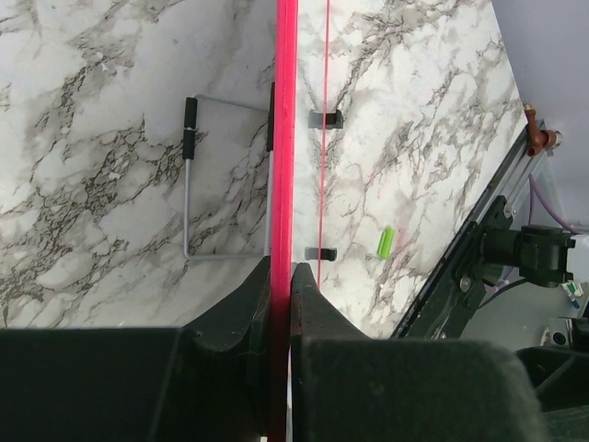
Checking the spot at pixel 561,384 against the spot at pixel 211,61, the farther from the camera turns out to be the spot at pixel 211,61.
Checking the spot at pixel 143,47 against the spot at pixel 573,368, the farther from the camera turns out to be the spot at pixel 143,47.
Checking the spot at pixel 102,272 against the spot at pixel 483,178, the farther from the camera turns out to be the spot at pixel 483,178.
